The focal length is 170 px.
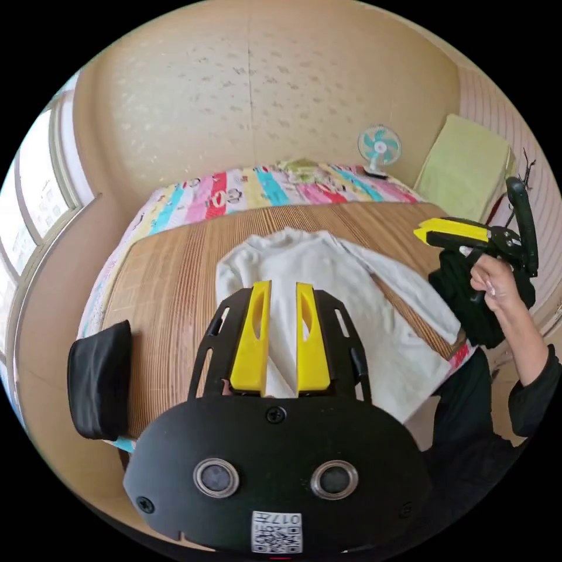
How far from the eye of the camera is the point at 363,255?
475mm

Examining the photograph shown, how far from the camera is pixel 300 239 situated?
0.530 meters

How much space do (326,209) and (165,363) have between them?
77.7 centimetres

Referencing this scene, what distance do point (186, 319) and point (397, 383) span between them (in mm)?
495

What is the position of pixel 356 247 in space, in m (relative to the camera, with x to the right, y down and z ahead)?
(0.233, -0.128, 0.500)

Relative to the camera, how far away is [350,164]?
45.24 inches

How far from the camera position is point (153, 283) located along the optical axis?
43.2 cm

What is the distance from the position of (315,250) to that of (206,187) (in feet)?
2.932

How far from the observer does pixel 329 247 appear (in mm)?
502

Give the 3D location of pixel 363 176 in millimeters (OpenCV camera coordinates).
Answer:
(606, -845, 1021)

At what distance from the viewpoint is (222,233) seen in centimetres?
56.3

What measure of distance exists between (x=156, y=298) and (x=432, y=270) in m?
0.910

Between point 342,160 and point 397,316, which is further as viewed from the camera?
point 342,160

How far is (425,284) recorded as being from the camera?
0.389 metres

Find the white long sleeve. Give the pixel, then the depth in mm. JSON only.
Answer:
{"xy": [351, 281], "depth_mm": 413}

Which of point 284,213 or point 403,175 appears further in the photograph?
point 403,175

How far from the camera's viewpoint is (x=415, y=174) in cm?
120.8

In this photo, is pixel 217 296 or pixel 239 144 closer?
pixel 217 296
